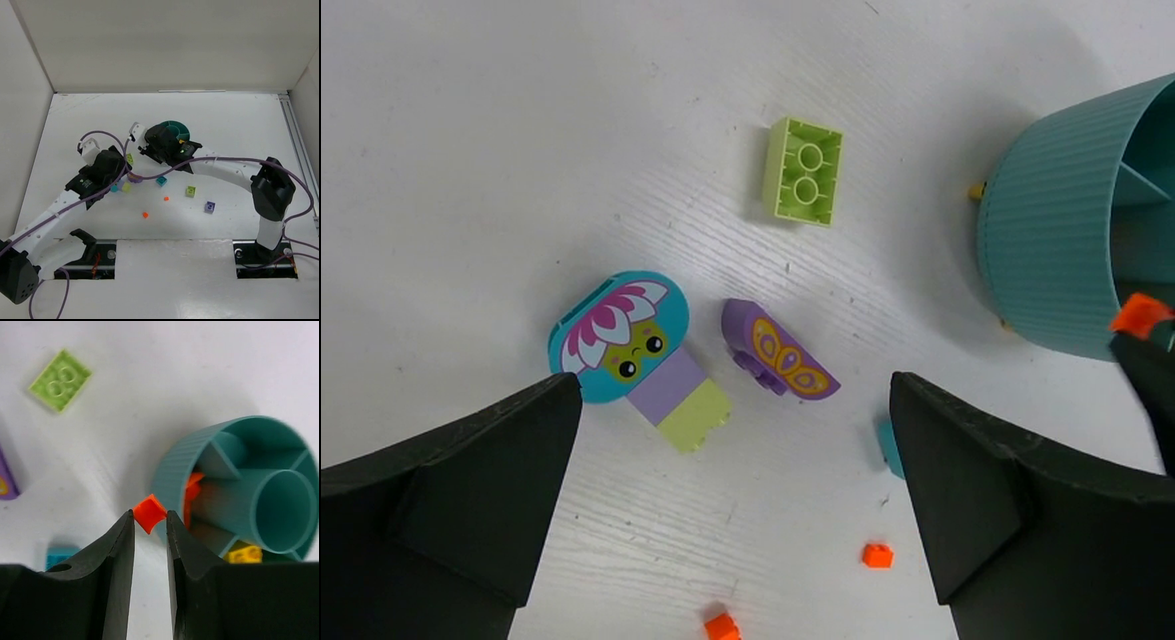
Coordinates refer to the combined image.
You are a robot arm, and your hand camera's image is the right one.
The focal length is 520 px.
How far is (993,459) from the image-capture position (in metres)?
0.085

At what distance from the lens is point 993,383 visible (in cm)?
33.9

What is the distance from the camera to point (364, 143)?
0.660 feet

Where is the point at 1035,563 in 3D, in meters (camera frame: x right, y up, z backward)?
(0.040, -0.034, -0.074)

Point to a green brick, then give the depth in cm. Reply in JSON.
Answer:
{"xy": [804, 169], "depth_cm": 25.1}

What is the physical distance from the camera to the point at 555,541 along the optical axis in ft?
0.798

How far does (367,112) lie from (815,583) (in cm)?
31.4

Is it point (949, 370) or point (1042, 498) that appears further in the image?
point (949, 370)

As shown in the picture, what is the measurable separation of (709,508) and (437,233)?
18.1 centimetres

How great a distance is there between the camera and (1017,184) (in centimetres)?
27.9

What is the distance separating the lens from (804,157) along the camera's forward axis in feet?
0.844

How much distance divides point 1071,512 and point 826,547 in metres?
0.258

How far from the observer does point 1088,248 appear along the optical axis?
0.786 ft

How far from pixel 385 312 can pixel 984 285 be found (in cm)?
31.9

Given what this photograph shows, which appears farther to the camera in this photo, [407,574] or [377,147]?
[377,147]

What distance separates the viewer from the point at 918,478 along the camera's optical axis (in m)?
0.125

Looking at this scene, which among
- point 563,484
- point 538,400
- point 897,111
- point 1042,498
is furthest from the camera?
point 897,111

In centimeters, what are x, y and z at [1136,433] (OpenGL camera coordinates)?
(29.8, -8.3, -40.1)
